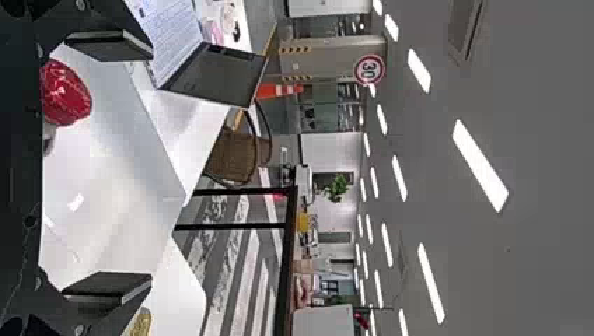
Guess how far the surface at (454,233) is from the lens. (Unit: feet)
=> 13.4 ft.
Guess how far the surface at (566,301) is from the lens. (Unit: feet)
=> 7.5 ft.
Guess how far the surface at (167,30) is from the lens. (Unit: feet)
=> 2.7 ft.
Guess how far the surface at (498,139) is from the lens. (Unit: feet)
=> 9.7 ft.
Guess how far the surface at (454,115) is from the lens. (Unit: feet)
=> 12.7 ft.
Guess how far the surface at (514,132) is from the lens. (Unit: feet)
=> 8.8 ft.
